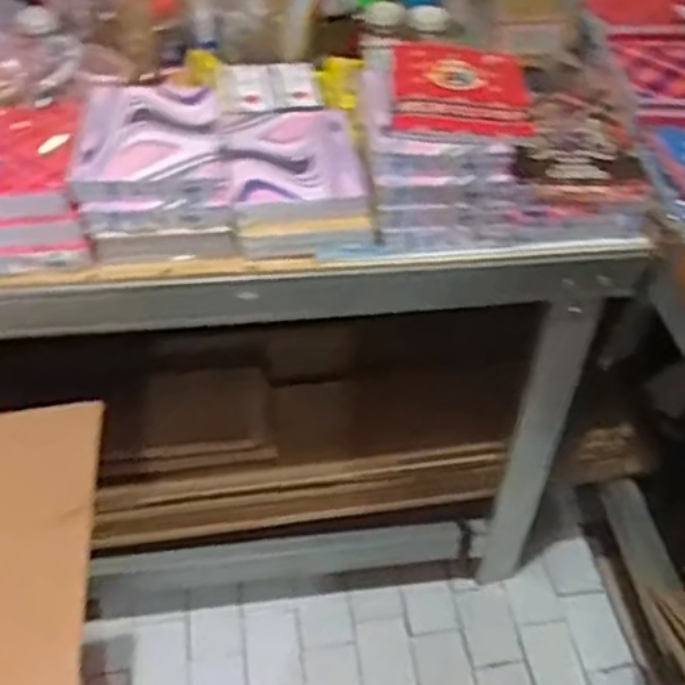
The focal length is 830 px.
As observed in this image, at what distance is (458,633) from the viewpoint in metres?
1.476

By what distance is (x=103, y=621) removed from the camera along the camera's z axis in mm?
1425

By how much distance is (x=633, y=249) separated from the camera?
1039mm

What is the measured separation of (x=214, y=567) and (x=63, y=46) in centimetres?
85.4

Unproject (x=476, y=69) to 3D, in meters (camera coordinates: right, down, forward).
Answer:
(0.180, -0.368, 1.106)

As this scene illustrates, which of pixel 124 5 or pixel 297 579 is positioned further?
pixel 297 579

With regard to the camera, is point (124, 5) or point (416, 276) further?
point (124, 5)

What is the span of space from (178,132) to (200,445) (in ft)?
1.592

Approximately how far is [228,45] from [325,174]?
434mm

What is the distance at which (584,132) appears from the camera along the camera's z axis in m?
1.098

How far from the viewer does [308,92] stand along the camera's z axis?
3.871ft

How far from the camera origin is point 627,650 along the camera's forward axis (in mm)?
1465

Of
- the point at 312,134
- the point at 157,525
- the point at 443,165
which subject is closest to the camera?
the point at 443,165

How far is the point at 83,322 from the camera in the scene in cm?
99.4

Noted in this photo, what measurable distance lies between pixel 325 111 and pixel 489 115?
0.791 ft

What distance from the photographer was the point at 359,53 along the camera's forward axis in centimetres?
128.0

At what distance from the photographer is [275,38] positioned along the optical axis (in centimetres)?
127.2

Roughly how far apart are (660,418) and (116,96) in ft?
3.772

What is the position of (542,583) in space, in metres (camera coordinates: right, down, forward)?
(0.372, 0.448, 1.541)

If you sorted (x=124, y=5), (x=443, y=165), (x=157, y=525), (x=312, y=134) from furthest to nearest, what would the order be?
(x=157, y=525)
(x=124, y=5)
(x=312, y=134)
(x=443, y=165)

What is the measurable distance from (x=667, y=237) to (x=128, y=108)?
0.684m

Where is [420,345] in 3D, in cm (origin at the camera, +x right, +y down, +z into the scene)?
(11.2, 0.4, 119.0)

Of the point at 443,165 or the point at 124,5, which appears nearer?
the point at 443,165
